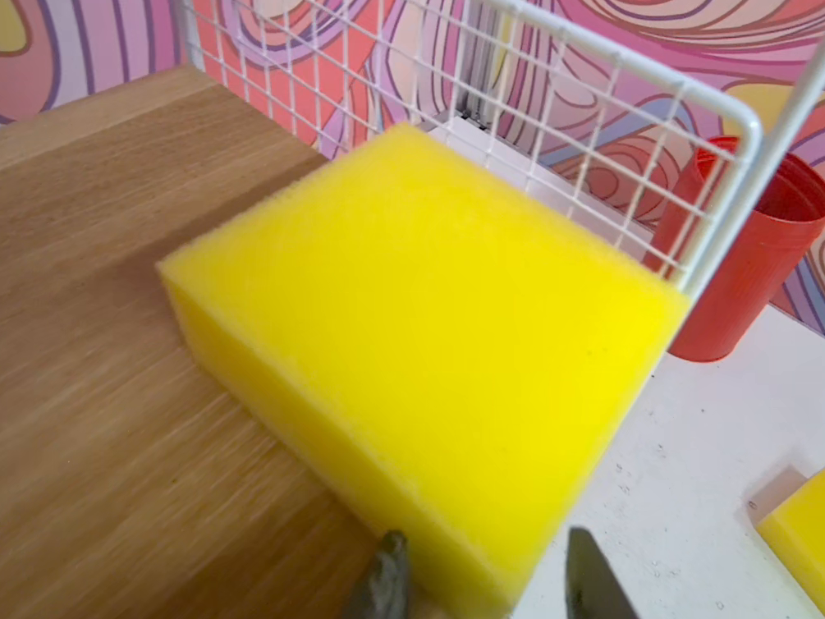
Quick question: if the gripper goes left, does it move away from the yellow sponge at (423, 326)? -> nope
Imagine the robot picked up the yellow sponge and placed it at the red cup. Would it have moved the object closer to the camera or farther from the camera? -> farther
Compared to the yellow sponge, does the red cup lie to the left or the right in this wrist-camera image? -> right
